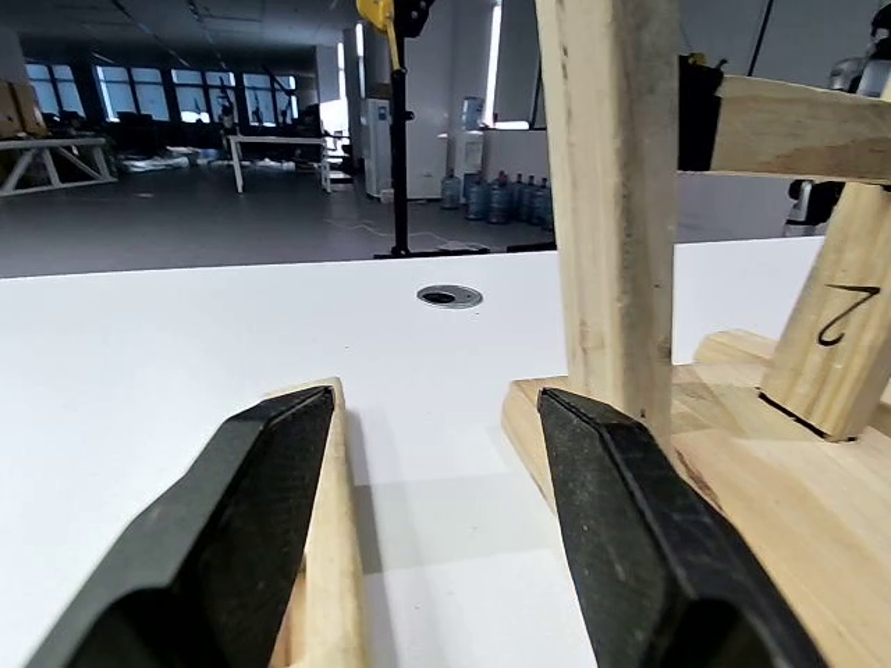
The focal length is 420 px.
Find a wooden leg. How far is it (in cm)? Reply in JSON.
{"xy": [607, 49], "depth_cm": 9.8}
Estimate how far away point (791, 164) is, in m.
0.131
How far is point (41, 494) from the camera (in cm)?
16.0
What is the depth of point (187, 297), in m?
0.339
